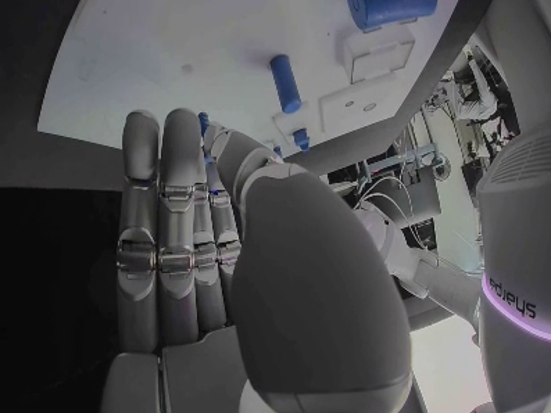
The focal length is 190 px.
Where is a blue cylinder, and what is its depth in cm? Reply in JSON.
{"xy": [289, 96], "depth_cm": 12.5}
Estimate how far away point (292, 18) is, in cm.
10.6
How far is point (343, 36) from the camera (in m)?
0.13
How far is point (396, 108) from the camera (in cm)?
27.7
